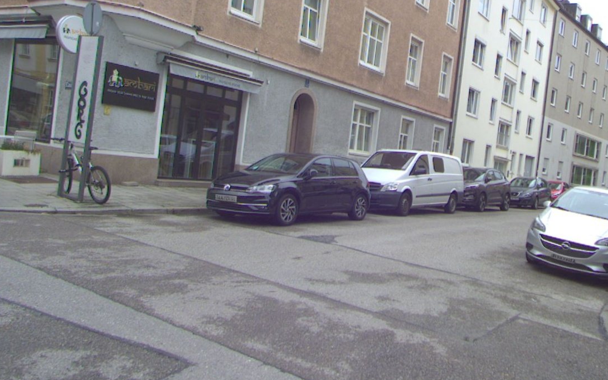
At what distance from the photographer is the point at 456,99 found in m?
27.8

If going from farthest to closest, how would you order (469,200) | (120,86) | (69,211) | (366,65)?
(366,65) > (469,200) > (120,86) > (69,211)

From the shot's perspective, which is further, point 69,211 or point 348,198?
point 348,198

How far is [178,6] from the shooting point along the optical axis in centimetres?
1366

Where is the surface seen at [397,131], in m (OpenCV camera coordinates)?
(4.05, -2.43, 23.40)

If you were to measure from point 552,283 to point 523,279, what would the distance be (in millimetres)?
477

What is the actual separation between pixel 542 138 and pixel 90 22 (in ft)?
124

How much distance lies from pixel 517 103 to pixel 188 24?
90.6 feet

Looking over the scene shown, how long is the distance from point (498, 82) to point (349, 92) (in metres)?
15.9

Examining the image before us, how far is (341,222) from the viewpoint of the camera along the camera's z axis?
1223cm

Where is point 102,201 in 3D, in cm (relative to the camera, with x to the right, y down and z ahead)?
(-358, 18, 1068)

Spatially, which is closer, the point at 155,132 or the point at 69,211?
the point at 69,211

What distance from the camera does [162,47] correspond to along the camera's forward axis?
1395cm

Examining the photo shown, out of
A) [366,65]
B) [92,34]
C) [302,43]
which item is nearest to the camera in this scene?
[92,34]

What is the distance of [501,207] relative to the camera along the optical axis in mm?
21542

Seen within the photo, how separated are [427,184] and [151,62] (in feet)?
26.3

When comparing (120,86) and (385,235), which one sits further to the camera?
(120,86)

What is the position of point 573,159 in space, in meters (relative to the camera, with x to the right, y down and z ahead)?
(24.23, -2.64, 46.47)

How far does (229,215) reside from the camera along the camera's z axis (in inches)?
462

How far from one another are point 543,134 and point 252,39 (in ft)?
104

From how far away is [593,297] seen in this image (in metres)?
7.40

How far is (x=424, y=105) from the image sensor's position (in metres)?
25.1

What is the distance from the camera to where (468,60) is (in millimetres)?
28382
